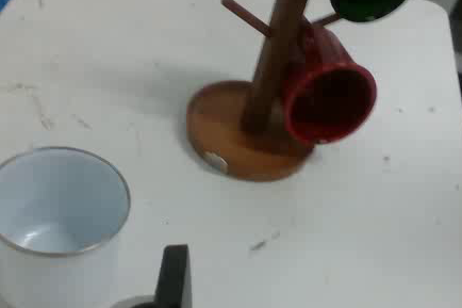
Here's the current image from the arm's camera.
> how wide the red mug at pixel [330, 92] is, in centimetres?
9.5 cm
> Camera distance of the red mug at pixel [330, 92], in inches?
27.3 in
